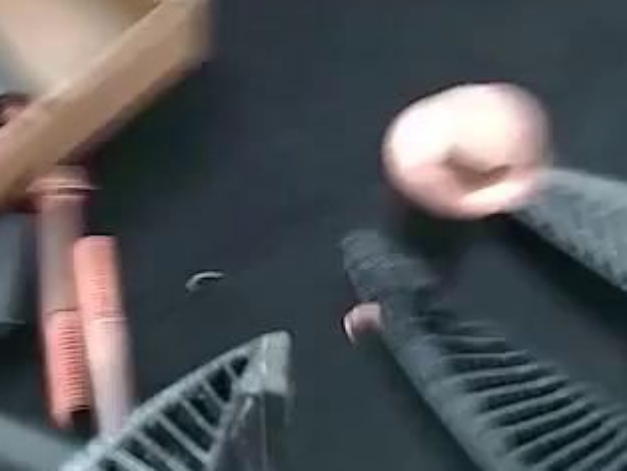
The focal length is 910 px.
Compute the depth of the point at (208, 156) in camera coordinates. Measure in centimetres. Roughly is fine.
29 cm.
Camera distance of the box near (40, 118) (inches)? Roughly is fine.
10 in.
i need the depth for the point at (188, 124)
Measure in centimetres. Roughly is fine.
29 cm.
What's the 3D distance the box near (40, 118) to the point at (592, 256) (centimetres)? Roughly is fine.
16 cm.
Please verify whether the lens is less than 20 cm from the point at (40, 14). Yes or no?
No.
